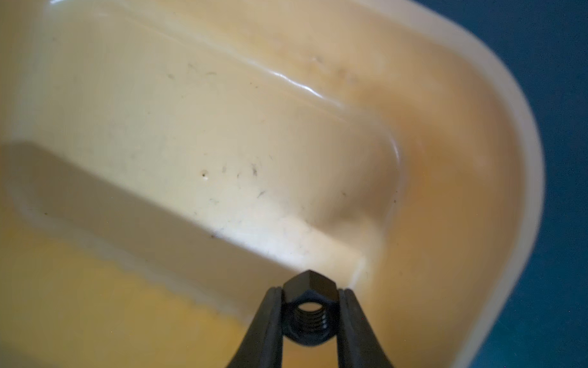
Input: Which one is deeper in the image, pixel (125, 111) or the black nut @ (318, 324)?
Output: My answer is pixel (125, 111).
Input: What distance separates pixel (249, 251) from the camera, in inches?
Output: Roughly 5 in from the viewpoint.
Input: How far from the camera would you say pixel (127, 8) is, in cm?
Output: Depth: 12 cm.
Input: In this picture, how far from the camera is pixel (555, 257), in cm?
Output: I'd say 12 cm.
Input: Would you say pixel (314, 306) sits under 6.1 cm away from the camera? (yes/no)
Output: no
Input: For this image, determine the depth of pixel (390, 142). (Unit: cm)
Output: The camera is 12 cm from pixel (390, 142).
